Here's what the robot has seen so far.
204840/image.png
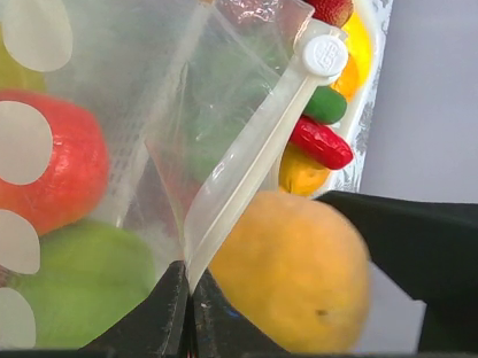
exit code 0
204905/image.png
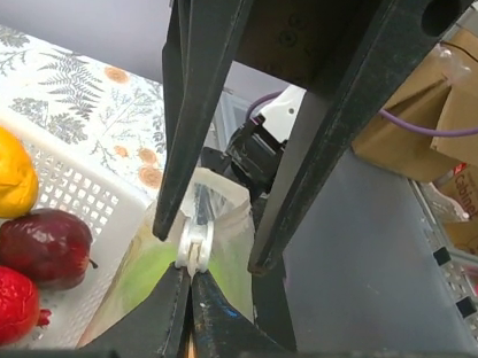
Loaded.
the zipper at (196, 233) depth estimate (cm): 14
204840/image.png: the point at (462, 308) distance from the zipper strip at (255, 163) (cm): 13
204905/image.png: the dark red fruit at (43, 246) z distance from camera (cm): 37
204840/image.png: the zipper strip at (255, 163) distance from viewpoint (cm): 13
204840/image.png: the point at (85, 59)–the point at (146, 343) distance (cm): 11
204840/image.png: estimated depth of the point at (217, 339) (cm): 8
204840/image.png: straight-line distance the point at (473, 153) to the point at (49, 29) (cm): 74
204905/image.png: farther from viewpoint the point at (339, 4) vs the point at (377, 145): point at (377, 145)
